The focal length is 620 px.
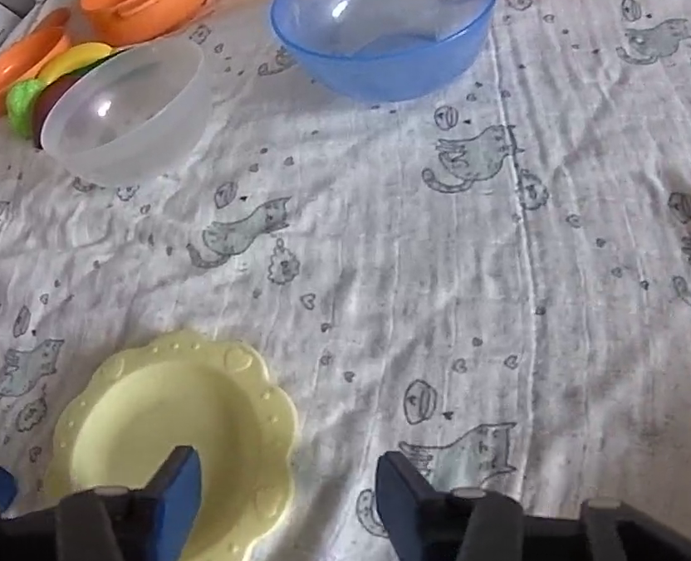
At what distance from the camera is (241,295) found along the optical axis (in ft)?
0.788

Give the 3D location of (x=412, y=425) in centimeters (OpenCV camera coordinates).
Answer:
(2.2, 4.6, 19.2)

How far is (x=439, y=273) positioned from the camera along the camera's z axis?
8.77 inches

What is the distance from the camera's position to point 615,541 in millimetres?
75

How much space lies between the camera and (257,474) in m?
0.186

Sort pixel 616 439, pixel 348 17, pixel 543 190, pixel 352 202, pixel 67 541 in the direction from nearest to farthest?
pixel 67 541 < pixel 616 439 < pixel 543 190 < pixel 352 202 < pixel 348 17

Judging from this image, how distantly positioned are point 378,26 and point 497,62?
0.068 metres

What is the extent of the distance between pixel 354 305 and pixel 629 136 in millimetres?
137

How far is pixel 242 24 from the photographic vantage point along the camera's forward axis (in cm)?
35.5

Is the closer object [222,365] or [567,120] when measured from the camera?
[222,365]

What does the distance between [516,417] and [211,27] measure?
30.1cm

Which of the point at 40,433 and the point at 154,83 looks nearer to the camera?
the point at 40,433

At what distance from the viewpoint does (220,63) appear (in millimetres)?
344

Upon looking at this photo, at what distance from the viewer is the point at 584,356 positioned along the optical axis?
190 millimetres

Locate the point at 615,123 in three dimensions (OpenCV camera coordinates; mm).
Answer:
(117, -68, 242)

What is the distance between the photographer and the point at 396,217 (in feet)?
0.797

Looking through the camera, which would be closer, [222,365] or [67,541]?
[67,541]

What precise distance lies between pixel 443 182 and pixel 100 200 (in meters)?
0.174

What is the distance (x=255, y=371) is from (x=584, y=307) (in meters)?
0.115

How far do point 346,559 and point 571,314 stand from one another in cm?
10.8

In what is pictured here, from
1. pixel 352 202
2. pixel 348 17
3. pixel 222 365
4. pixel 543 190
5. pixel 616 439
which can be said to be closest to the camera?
pixel 616 439

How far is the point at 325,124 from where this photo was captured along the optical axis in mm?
284

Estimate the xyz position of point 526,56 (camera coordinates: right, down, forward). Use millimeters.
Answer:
(89, -110, 279)
